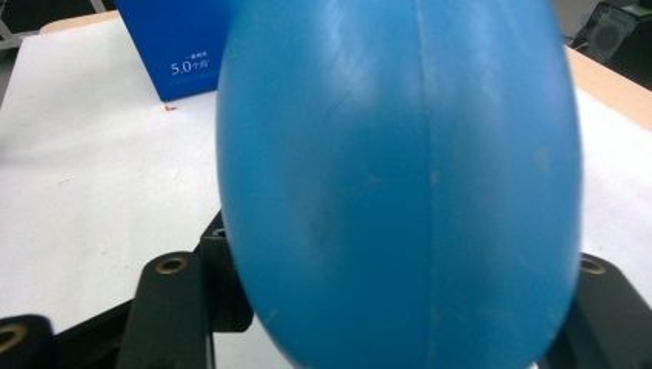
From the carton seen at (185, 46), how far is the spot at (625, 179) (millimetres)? Approx. 353 millimeters
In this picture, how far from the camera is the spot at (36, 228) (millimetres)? Approx. 223 millimeters
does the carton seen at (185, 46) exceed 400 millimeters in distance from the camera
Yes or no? No
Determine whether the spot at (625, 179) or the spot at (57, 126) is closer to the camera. The spot at (625, 179)
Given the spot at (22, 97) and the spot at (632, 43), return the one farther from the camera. The spot at (632, 43)
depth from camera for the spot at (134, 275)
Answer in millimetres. Approx. 199 millimeters
